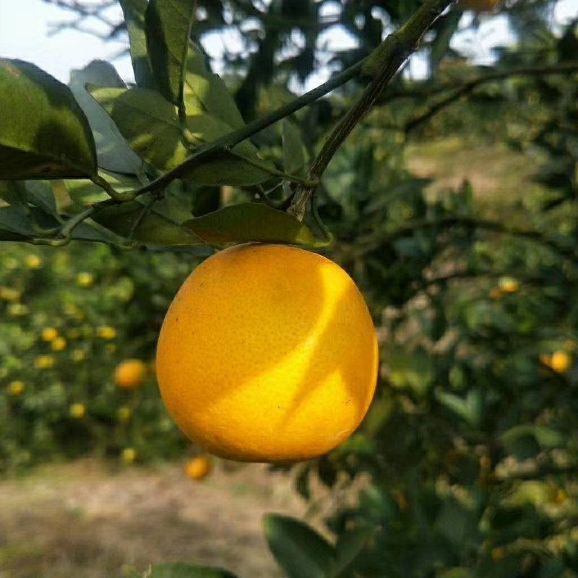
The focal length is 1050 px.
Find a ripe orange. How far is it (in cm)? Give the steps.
Pixel: (266, 354)
Endpoints: (158, 360), (375, 350)
Apparent size = √((375 − 158)² + (360 − 350)²) = 217 px
True size ≈ 7.5 cm
Depth = focal length × true size / apparent size = 1050 × 7.5 / 217 = 36.3 cm
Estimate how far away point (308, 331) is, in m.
0.356
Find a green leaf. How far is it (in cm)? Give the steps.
Pixel: (167, 142)
Endpoints: (89, 90), (264, 180)
Apparent size = √((264 − 89)² + (180 − 90)²) = 197 px
True size ≈ 6.5 cm
Depth = focal length × true size / apparent size = 1050 × 6.5 / 197 = 34.6 cm
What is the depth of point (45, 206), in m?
0.381
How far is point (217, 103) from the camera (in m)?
0.365
